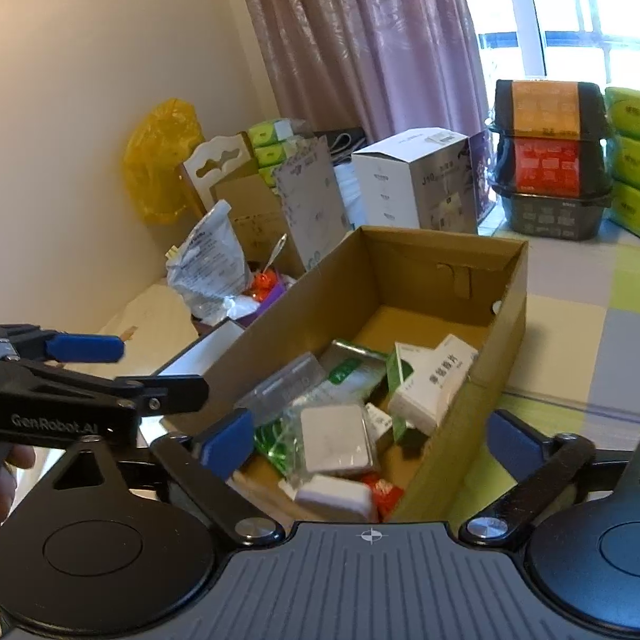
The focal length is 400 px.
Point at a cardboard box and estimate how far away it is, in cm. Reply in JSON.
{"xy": [417, 181], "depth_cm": 51.9}
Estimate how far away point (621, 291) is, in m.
0.475
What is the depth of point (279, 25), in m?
1.462
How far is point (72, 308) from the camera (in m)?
1.214
